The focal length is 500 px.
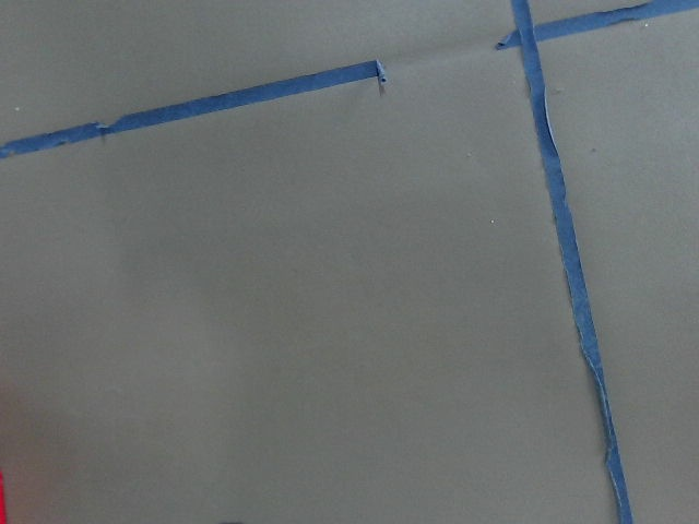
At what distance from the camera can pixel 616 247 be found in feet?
0.983

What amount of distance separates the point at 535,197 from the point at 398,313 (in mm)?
109

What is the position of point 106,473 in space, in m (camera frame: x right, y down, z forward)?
(-0.155, 0.135, 0.319)

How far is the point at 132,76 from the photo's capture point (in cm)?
32.6

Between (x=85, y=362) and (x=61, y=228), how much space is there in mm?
88

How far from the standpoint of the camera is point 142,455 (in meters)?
0.318

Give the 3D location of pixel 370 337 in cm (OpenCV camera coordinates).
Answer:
(1.2, 4.8, 30.9)

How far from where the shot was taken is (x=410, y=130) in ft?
1.020

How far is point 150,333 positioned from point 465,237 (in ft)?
0.677

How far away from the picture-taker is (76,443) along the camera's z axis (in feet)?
1.053

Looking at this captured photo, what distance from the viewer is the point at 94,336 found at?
1.058 ft

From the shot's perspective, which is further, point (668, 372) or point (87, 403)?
point (87, 403)

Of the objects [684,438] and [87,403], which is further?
[87,403]

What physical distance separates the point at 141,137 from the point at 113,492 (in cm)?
22.7

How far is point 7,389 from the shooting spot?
32.6cm

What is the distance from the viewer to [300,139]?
1.037ft

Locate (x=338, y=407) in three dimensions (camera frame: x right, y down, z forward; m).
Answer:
(-0.008, 0.091, 0.310)

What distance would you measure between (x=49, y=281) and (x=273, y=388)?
16.1 cm

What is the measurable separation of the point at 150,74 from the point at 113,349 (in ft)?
0.584

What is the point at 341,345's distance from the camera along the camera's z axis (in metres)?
0.311

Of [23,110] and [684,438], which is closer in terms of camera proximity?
[684,438]
